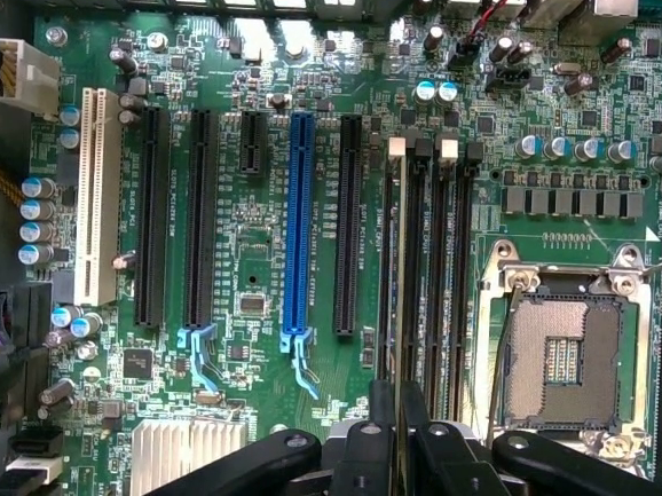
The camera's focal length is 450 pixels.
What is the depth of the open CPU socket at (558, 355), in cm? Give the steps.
True span: about 7.7 cm
Edges: (475, 353), (648, 359)
Span in pixels = sqrt((648 - 475)^2 + (359 - 353)^2) = 173 px
Depth = focal length * true span / span in pixels = 450 * 7.7 / 173 = 20.0 cm
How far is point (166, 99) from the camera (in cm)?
19.1
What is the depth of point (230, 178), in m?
0.19
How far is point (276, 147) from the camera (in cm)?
19.3
